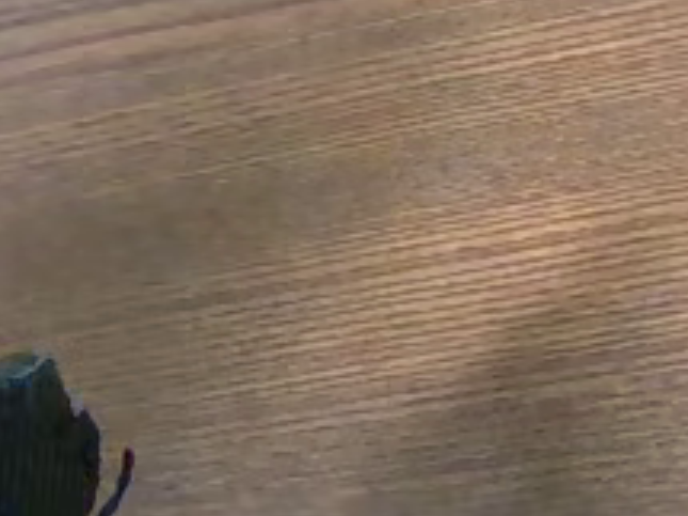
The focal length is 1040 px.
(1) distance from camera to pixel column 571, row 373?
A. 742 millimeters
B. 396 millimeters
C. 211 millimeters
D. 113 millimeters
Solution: C
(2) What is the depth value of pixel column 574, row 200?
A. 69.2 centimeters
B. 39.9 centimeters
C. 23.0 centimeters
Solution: C
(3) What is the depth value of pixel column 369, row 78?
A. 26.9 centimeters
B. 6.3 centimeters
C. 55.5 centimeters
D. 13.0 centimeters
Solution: A
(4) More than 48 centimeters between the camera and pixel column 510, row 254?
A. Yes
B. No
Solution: B
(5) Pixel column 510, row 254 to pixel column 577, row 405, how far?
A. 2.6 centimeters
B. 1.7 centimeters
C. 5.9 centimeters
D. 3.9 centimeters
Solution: D
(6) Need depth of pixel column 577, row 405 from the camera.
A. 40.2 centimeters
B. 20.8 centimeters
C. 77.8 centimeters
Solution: B
